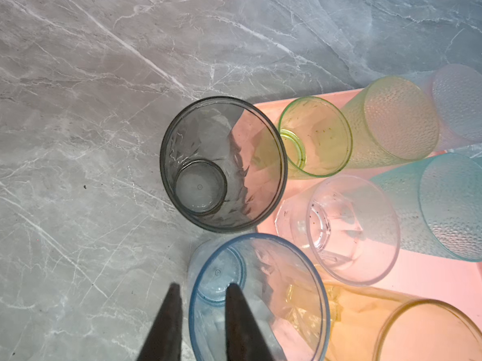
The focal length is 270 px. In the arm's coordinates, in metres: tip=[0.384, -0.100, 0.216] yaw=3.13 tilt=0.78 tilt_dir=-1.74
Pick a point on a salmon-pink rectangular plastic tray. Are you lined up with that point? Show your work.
Salmon-pink rectangular plastic tray: pixel (461, 283)
Where the gripper would land if lowered straight down: (177, 255)
Error right in the picture ≈ 0.335 m
Error up in the picture ≈ -0.035 m
Picture right, in the arm's axes = (cos(yaw), sin(yaw)) = (cos(3.13), sin(3.13)) = (-1.000, 0.012)
Picture up, in the arm's axes = (-sin(yaw), cos(yaw)) = (-0.012, -1.000)
Move = error right × picture right + error up × picture up = 0.335 × (-1.000, 0.012) + (-0.035) × (-0.012, -1.000) = (-0.335, 0.039) m
New position = tip + move = (0.384, -0.100) + (-0.335, 0.039) = (0.049, -0.061) m
Length of the move = √((-0.335)² + 0.039²) = 0.337 m
Lined up (within 0.02 m)? 0.337 ≥ 0.02, so no
